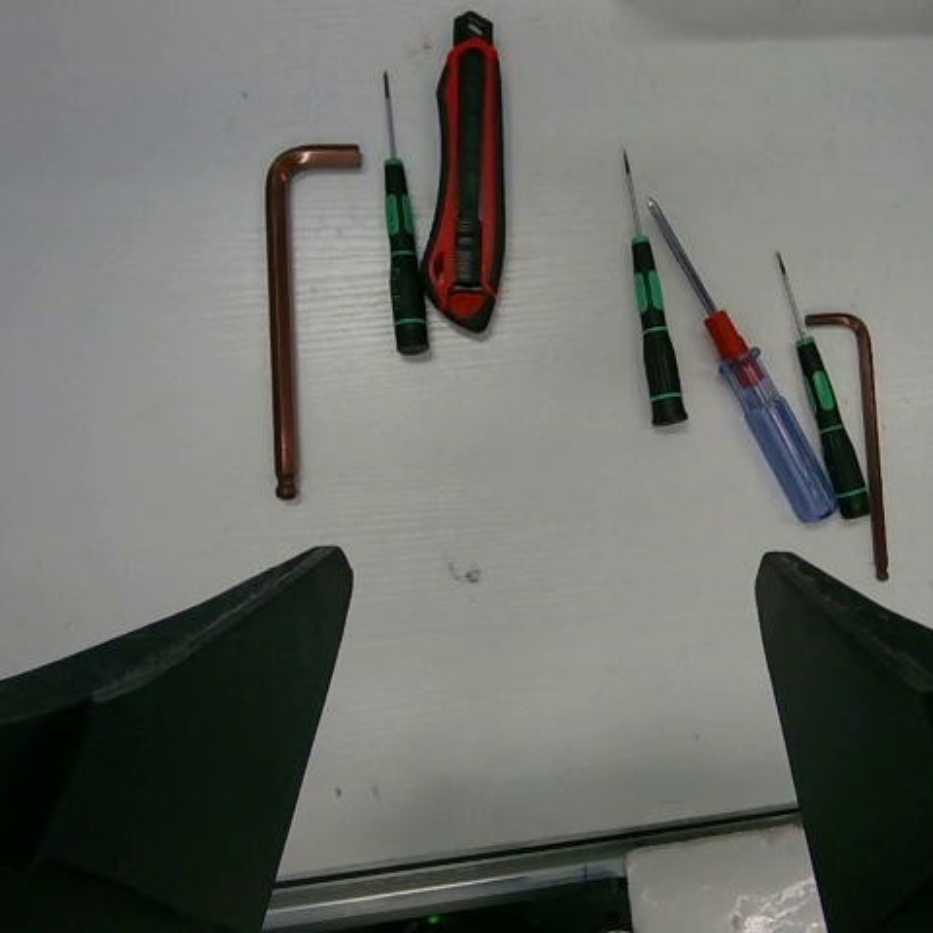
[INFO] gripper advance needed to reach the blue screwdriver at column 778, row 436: 0.18m
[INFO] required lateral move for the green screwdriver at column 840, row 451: right
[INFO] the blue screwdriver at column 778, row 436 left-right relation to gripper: right
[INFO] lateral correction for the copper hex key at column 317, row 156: left
